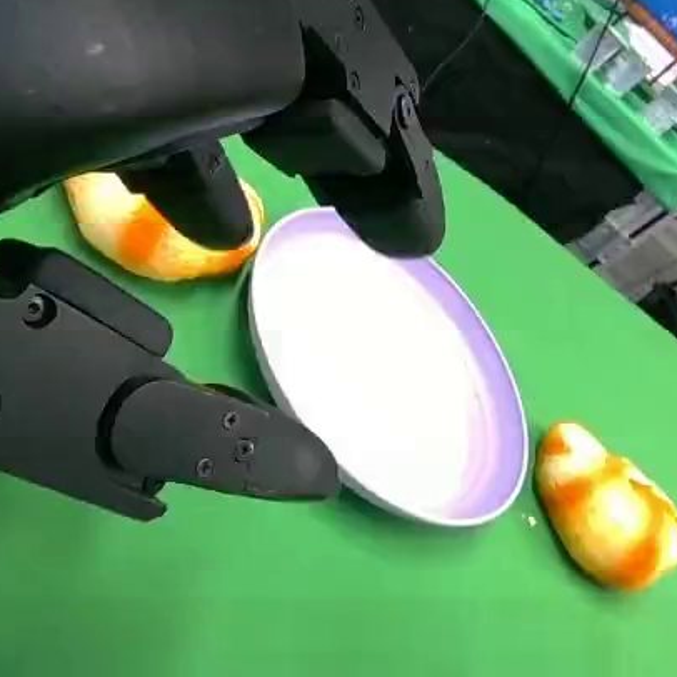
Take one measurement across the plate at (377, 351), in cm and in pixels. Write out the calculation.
Physical size ≈ 18.6 cm
Edges: (270, 232), (505, 507)
Apparent size = sqrt((505 - 270)^2 + (507 - 232)^2) = 362 px
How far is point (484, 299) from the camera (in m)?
0.501
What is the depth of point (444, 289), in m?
0.438
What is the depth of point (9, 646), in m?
0.190
